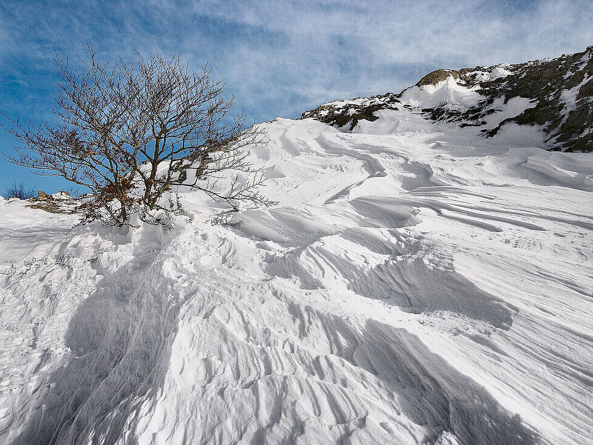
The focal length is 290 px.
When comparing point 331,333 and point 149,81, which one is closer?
point 331,333

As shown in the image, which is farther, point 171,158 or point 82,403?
point 171,158

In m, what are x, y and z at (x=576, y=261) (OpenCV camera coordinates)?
(2.73, 0.38, 2.66)

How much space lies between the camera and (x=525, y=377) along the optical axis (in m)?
1.68

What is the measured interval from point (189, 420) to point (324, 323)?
1.16 metres

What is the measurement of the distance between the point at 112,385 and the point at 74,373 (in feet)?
1.94

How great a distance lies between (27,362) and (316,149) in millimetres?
10432

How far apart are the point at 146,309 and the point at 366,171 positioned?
730 centimetres

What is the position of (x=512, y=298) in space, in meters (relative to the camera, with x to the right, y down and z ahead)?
(1.76, 0.62, 2.25)

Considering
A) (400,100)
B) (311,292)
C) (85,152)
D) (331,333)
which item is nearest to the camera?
(331,333)

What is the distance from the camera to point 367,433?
1525 millimetres

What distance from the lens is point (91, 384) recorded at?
102 inches

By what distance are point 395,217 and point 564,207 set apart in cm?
240

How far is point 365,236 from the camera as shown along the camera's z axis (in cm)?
394

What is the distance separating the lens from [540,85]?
11.7 meters

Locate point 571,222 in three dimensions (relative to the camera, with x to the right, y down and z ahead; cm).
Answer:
(360, -1, 358)

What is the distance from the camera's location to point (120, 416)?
1.92m

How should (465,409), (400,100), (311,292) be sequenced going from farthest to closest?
1. (400,100)
2. (311,292)
3. (465,409)

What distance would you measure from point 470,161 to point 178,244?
774 centimetres

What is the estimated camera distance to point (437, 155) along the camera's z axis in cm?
899

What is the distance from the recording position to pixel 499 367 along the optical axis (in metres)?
1.74

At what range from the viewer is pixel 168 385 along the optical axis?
6.65 ft

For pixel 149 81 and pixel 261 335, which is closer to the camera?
pixel 261 335
